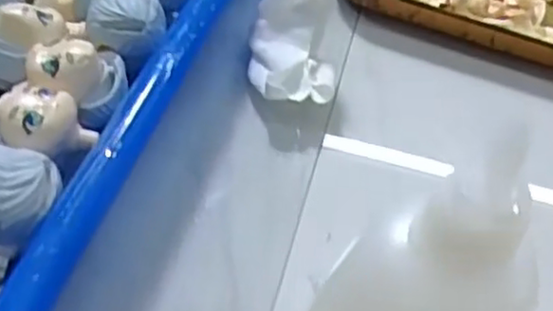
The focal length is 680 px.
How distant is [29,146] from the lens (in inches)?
6.60

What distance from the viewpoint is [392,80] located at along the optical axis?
24.0 centimetres

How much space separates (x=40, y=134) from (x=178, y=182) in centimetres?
4.5

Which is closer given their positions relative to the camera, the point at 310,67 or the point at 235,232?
the point at 235,232

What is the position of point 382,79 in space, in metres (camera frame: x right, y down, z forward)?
(0.037, -0.027, 0.240)

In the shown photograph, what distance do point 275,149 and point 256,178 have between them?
13 millimetres

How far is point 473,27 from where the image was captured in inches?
9.52

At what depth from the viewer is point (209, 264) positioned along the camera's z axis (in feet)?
0.611

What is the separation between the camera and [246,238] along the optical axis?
7.61 inches

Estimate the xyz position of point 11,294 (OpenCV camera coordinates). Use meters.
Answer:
(-0.055, 0.029, 0.142)

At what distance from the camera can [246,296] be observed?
181mm

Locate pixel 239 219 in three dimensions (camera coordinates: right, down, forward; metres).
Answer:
(-0.011, 0.018, 0.197)

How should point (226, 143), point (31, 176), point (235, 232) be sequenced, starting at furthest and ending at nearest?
point (226, 143), point (235, 232), point (31, 176)

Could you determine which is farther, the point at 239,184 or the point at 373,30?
the point at 373,30

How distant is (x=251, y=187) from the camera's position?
8.08 inches

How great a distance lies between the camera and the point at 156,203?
0.635ft

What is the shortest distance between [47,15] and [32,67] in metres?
0.021

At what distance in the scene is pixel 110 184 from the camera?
163 mm

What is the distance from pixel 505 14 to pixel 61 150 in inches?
6.49

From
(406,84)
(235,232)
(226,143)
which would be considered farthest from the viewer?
(406,84)

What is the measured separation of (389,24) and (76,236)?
149 mm
